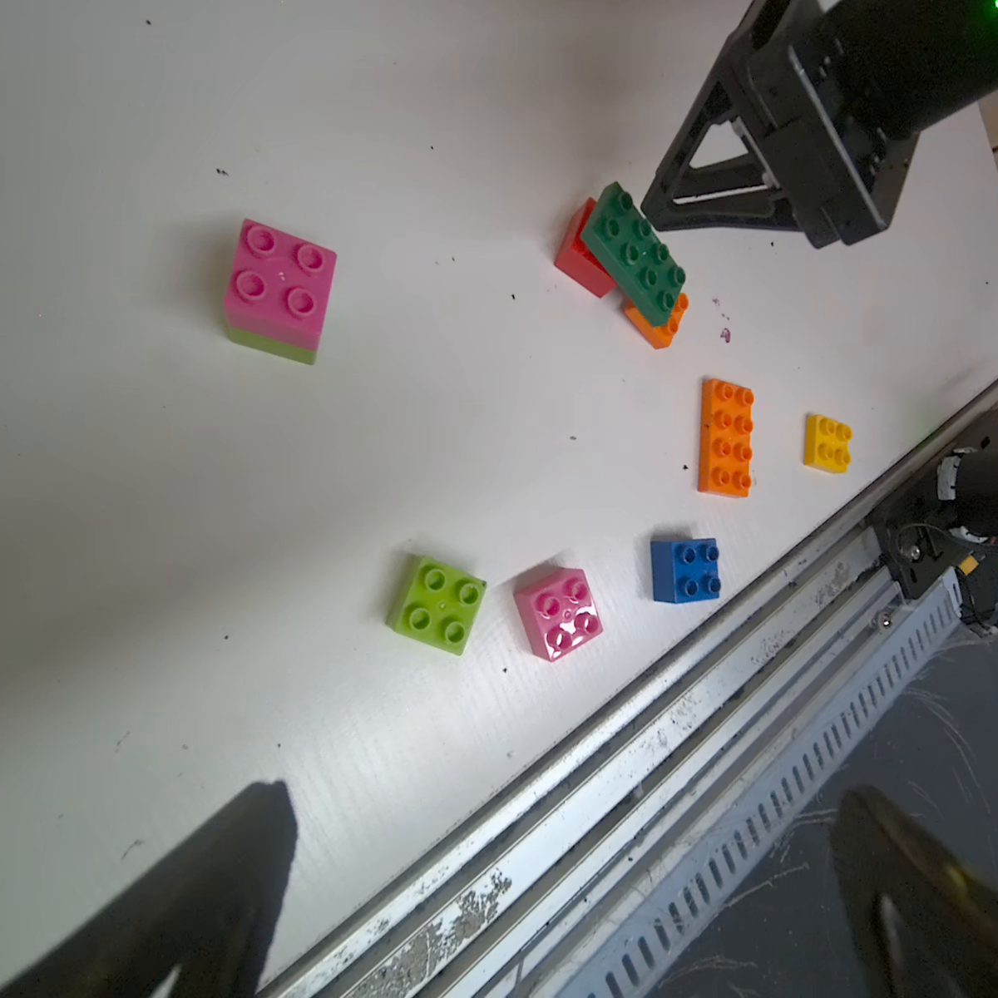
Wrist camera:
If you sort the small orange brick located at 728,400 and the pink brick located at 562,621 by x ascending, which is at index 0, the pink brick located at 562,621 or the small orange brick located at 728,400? The pink brick
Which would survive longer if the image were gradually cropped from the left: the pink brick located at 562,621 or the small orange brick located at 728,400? The small orange brick
